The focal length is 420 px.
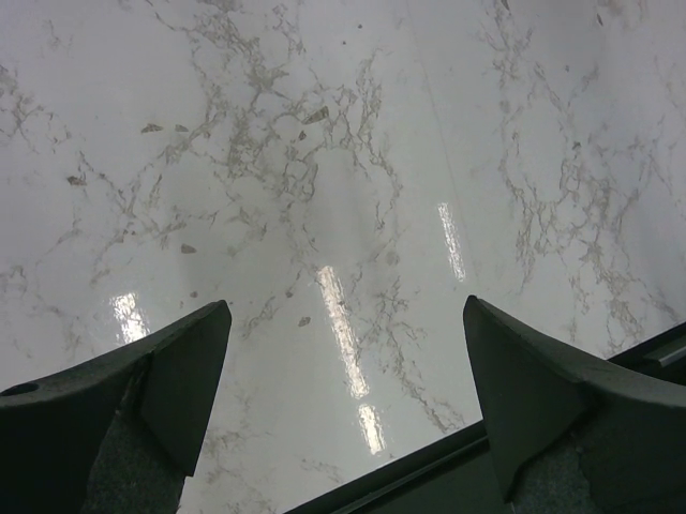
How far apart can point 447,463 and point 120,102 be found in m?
0.40

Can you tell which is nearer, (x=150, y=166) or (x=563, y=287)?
(x=150, y=166)

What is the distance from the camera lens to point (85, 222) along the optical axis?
0.943ft

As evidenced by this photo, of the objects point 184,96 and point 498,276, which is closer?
point 184,96

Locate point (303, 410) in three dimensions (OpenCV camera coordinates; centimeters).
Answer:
(-3.6, 12.1, 33.3)

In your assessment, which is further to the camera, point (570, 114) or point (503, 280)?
point (570, 114)

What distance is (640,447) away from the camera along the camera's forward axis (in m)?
0.06

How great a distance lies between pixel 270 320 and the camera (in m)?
0.33

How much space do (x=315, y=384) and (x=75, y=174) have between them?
23.3 cm

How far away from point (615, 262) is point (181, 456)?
48.0 cm

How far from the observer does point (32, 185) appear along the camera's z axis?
278mm

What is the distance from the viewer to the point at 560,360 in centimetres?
9.0

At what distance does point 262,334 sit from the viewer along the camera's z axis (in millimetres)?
324

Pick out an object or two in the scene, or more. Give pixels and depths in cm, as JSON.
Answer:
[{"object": "dark rail", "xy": [429, 471], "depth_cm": 36.8}]

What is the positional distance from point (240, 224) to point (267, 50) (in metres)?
0.14

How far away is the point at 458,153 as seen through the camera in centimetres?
38.8

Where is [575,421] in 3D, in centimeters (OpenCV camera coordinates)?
(4.1, 3.0, 7.6)

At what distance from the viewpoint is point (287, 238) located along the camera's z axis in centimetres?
33.3
